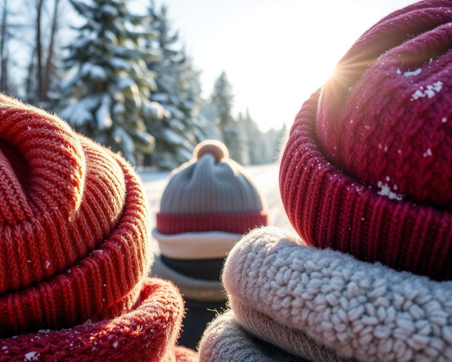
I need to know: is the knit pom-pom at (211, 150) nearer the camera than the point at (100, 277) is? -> No.
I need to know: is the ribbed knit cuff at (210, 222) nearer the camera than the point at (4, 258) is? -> No.
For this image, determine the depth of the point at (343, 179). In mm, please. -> The point at (343, 179) sits about 487 mm away.
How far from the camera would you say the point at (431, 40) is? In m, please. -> Around 0.477 m.
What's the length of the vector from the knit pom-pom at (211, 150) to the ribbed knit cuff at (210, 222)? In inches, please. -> 7.1 in
